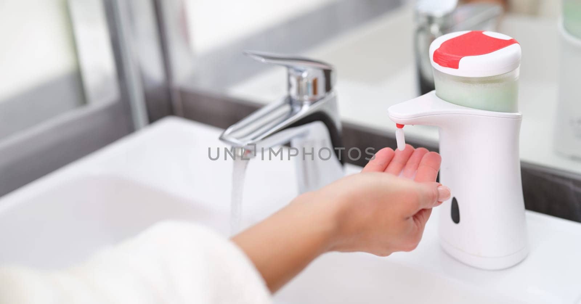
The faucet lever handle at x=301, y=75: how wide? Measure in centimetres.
4 centimetres

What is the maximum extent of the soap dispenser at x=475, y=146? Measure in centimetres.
19 centimetres

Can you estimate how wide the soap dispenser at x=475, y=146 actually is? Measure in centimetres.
10 centimetres

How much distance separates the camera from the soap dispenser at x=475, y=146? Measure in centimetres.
70 centimetres

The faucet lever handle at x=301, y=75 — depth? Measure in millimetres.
794 millimetres

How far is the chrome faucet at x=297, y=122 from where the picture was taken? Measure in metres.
0.80 metres

